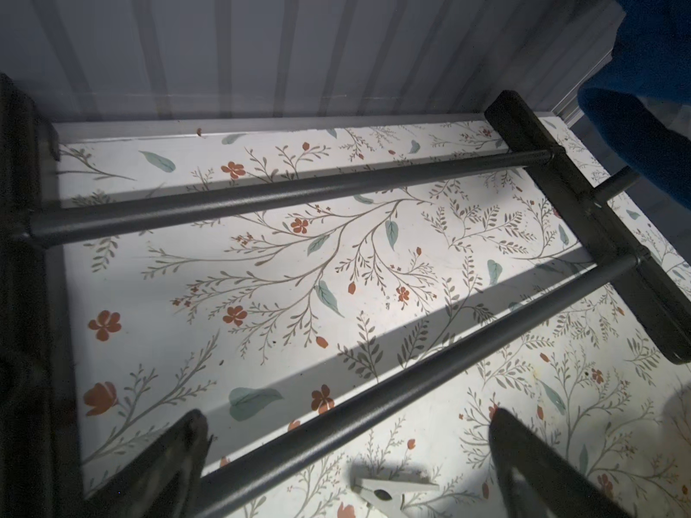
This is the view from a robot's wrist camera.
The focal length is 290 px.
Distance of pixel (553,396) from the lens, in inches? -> 10.2
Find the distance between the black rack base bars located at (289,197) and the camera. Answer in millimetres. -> 226
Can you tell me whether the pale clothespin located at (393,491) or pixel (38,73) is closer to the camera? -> pale clothespin located at (393,491)
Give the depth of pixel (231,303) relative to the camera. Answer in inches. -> 8.1
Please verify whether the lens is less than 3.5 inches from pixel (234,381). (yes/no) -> no
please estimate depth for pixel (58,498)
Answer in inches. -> 5.0
